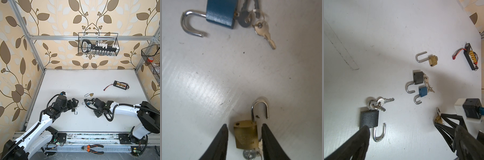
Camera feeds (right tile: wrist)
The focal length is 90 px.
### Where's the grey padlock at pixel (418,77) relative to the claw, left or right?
right

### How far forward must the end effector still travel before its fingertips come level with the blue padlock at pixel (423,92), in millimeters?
150

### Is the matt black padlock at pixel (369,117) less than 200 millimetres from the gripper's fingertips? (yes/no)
yes

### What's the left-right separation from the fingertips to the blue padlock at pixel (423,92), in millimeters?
31 to the right

